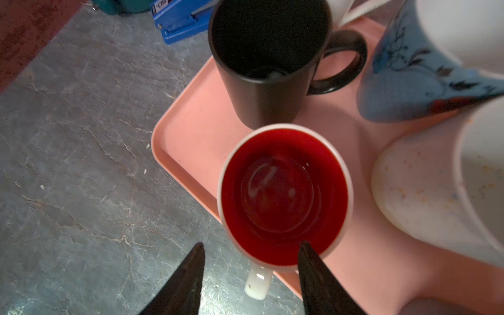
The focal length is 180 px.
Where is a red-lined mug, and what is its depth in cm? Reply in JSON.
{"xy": [286, 192], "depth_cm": 17.1}
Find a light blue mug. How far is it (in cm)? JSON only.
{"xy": [434, 68], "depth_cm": 10.2}
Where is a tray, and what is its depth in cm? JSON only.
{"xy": [389, 269], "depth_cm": 16.7}
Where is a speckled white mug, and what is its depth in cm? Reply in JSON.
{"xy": [438, 179], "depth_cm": 10.0}
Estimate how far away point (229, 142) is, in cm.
20.6
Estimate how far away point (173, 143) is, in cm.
21.3
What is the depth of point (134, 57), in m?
0.25
